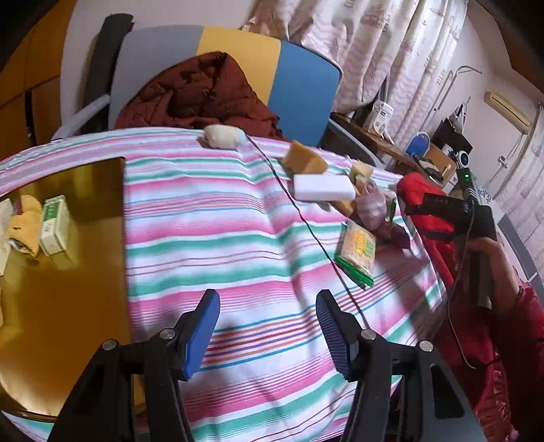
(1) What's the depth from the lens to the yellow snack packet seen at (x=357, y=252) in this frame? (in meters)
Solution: 0.253
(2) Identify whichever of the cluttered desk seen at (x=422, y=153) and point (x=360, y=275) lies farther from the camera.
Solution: cluttered desk seen at (x=422, y=153)
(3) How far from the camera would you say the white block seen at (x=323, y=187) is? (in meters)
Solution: 0.309
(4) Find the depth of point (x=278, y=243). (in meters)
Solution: 0.261
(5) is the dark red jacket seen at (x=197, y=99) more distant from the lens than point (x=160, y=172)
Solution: Yes.
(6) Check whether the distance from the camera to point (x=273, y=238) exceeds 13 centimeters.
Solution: Yes.
